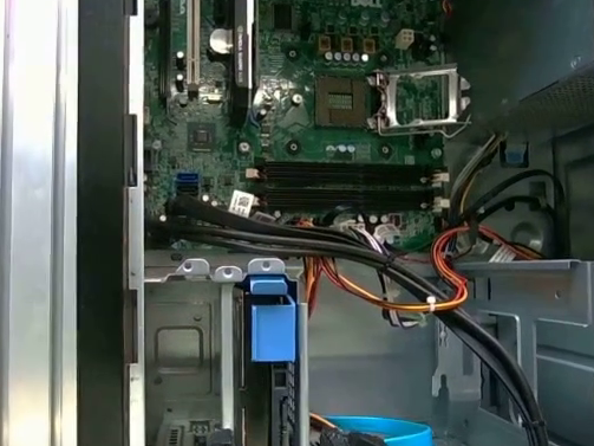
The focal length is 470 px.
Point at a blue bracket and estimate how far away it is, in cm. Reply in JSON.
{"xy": [272, 320], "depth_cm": 21.9}
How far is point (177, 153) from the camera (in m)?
0.35
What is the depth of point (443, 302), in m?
0.28
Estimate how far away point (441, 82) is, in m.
0.37
